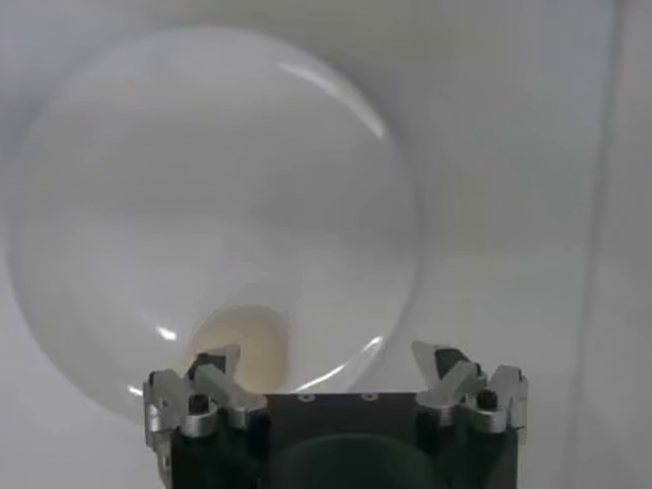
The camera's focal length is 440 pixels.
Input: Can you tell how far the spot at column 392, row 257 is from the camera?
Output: 38 cm
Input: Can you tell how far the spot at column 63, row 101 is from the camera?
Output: 32 cm
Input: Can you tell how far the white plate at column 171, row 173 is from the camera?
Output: 34 cm
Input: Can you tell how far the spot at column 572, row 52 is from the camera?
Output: 41 cm
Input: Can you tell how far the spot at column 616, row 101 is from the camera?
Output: 41 cm
